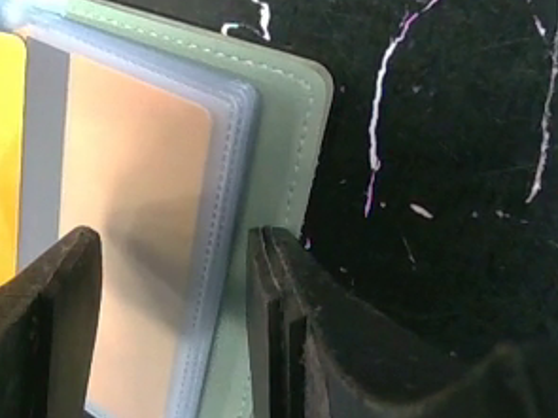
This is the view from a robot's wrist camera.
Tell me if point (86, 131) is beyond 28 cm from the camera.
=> No.
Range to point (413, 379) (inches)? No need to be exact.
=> Roughly 3 in.
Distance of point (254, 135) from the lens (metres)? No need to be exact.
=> Roughly 0.14 m.
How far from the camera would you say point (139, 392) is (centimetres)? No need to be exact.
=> Roughly 17 cm.
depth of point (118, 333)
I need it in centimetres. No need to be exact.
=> Roughly 17 cm.
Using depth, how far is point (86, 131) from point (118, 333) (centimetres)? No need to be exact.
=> Roughly 5 cm.
